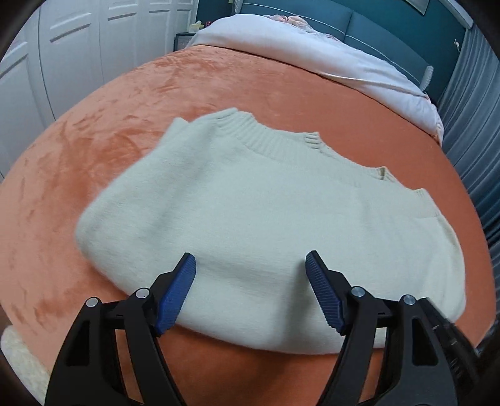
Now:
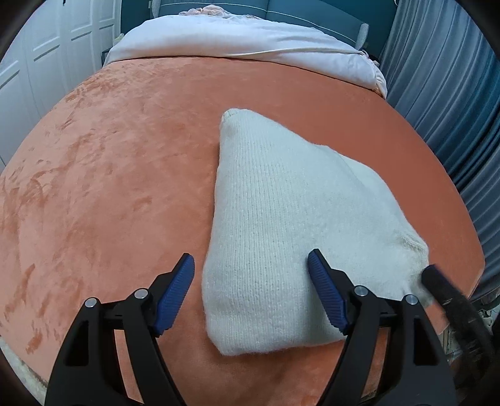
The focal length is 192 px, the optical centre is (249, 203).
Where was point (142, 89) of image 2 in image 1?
[254, 82]
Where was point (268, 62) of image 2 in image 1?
[354, 90]
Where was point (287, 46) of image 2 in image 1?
[372, 79]
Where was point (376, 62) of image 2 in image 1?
[436, 108]
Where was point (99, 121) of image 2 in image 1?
[217, 98]
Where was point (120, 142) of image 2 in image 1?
hidden
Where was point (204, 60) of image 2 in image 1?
[300, 71]
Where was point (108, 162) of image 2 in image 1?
hidden
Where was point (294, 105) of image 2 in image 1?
[390, 144]
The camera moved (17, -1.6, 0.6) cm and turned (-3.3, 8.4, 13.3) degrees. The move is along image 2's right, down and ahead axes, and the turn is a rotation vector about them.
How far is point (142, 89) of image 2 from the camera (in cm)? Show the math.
Same point in image 1: (254, 82)
Lens distortion: too large to triangulate
Estimated depth ≈ 39.3 cm
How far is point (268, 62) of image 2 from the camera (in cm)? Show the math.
Same point in image 1: (354, 90)
Lens distortion: too large to triangulate
Estimated depth ≈ 73.2 cm
